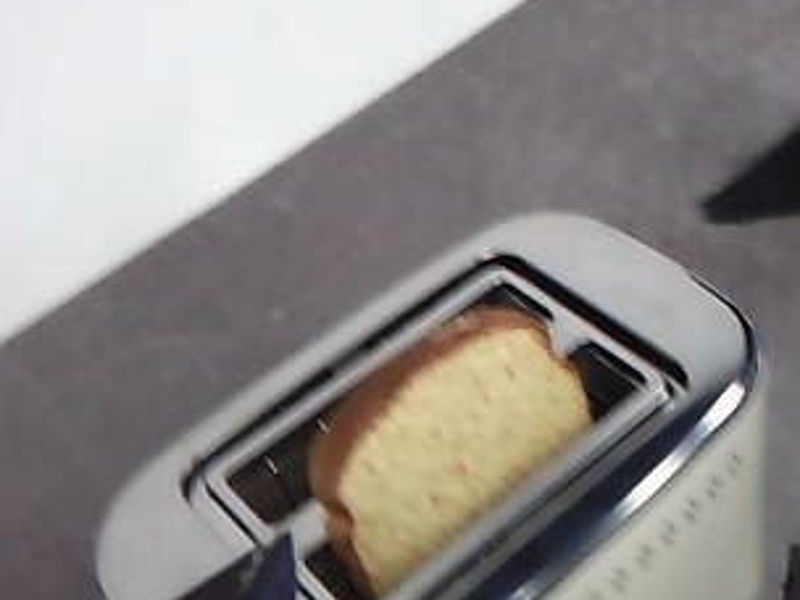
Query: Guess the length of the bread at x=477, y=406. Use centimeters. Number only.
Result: 9.9
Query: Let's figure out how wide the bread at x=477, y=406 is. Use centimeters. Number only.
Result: 6.3
